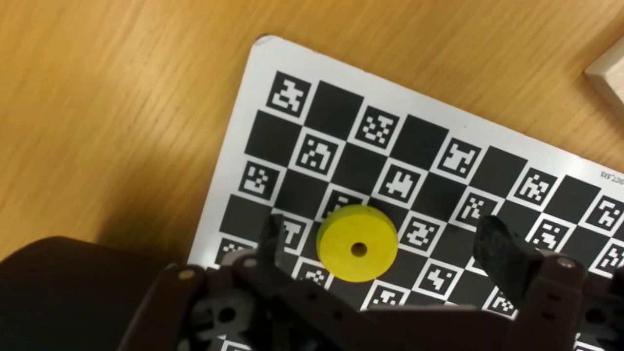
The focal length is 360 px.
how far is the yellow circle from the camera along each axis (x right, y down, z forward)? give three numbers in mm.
(19, 26, 159)
